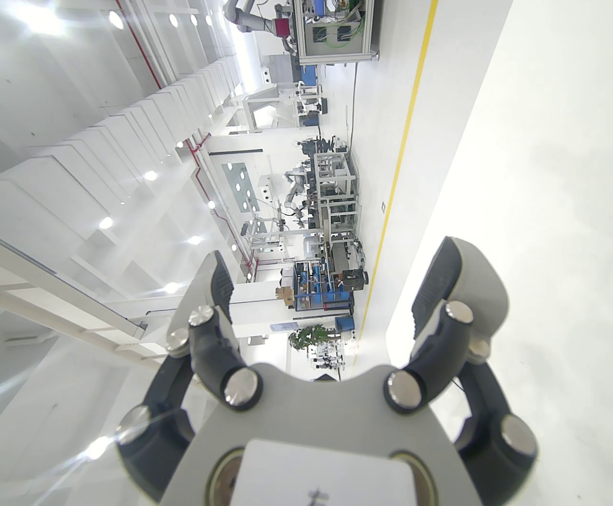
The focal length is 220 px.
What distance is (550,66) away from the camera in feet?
0.631

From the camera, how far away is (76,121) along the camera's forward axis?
310.3 cm

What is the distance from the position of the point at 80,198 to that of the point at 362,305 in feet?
16.241

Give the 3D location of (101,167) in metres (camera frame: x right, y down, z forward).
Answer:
(-3.278, -1.016, 3.133)

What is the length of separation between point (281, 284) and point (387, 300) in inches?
129.57

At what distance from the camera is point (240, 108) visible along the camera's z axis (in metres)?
6.305

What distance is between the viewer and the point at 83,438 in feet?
11.303

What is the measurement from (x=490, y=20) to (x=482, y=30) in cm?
5.0

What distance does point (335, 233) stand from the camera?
4.844 meters

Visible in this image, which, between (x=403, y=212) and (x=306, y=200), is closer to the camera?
(x=403, y=212)

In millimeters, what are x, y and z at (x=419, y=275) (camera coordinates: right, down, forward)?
(221, 90, 498)

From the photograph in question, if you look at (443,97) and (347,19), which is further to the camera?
(347,19)

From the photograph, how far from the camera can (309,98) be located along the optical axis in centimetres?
592.8

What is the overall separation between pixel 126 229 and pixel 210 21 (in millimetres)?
5349

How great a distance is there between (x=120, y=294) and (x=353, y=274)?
4.485 meters

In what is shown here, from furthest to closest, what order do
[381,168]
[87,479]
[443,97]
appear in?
[87,479]
[381,168]
[443,97]

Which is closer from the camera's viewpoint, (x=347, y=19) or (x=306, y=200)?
(x=347, y=19)

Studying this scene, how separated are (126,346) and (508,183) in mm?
6315

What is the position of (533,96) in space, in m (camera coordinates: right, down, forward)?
(0.206, -0.139, 0.211)

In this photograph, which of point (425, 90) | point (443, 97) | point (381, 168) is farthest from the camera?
point (381, 168)

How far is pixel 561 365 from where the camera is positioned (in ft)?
0.676

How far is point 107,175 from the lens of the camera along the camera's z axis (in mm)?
3225

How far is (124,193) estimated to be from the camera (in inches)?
136.45
